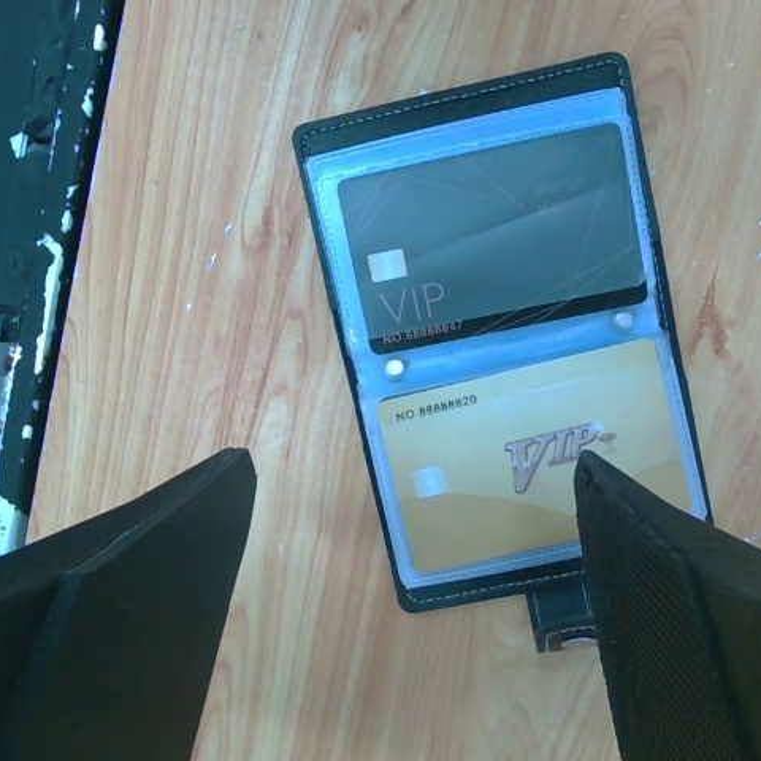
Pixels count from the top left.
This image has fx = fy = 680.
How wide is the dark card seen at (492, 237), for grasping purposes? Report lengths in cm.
approx. 5.3 cm
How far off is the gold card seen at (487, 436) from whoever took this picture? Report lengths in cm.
approx. 20.5 cm
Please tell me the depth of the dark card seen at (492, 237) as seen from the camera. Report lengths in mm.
approx. 204 mm
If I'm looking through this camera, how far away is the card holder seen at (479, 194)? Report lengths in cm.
approx. 20.3 cm
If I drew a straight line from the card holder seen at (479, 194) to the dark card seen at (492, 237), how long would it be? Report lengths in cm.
approx. 1.3 cm
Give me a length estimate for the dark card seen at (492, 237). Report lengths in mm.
approx. 84 mm
